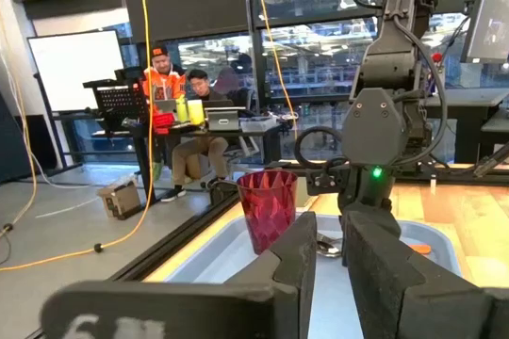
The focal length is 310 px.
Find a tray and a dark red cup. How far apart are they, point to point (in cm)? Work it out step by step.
Tray: pixel (226, 254), depth ≈ 46.0 cm
Dark red cup: pixel (264, 208), depth ≈ 43.6 cm
Difference across the image ≈ 9.5 cm
Depth difference = 46.0 - 43.6 = 2.4 cm
Total distance = sqrt(difference across the image^2 + depth difference^2) = sqrt(9.5^2 + 2.4^2) = 9.8 cm
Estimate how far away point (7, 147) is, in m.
3.719
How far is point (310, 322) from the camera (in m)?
0.330
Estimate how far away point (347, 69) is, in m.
3.360
